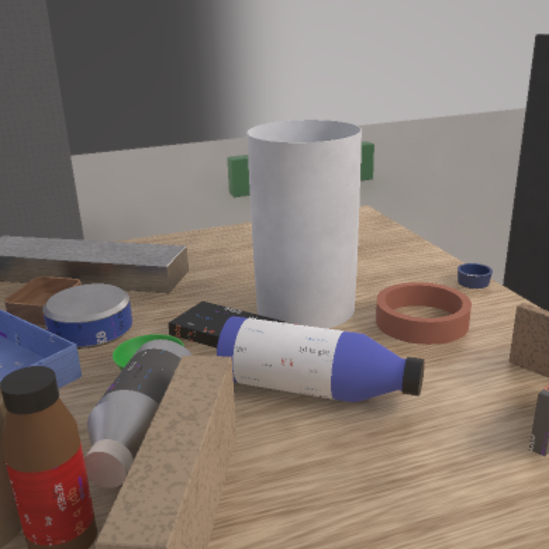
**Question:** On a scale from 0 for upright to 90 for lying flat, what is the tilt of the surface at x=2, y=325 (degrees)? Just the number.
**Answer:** 1

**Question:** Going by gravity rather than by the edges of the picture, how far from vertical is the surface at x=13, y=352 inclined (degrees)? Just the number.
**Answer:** 89

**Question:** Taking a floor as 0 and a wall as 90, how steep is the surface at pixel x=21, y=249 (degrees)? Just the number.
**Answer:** 1

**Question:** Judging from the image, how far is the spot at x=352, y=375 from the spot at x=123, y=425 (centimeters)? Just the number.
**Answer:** 17.9

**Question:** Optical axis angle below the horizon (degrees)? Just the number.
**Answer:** 23

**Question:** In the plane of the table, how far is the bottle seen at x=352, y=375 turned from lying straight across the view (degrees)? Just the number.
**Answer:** 19

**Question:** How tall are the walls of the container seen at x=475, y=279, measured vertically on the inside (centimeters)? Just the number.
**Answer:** 1.4

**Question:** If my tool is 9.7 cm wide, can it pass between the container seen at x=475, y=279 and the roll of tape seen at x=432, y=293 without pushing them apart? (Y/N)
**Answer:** N

